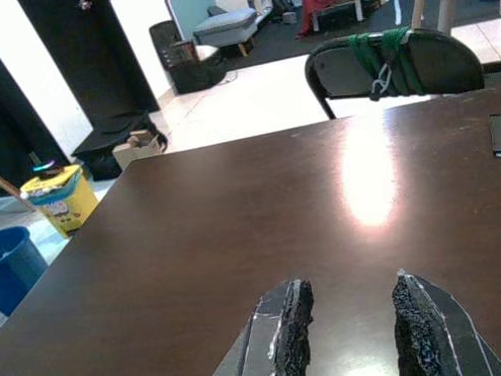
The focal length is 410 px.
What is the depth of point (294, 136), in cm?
59.2
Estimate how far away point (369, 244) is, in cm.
37.8
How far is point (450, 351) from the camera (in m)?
0.08
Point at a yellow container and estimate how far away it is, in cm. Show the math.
Pixel: (64, 197)
Endpoints: (43, 214), (82, 176)
Size in pixels = sqrt((82 - 43)^2 + (214 - 176)^2) = 54 px
Physical size ≈ 19.8 cm
Distance = focal length * physical size / size in pixels = 410 * 19.8 / 54 = 150.3 cm
